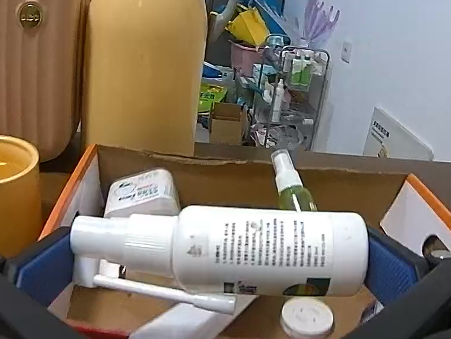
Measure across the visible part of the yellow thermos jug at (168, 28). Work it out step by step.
Actual size ~ 14.9 cm
Opposite edges: (88, 12), (217, 38)
Size in the image = sqrt((217 - 88)**2 + (38 - 12)**2) = 132 px
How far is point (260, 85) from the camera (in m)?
2.411
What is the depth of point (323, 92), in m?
2.130
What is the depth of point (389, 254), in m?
0.114
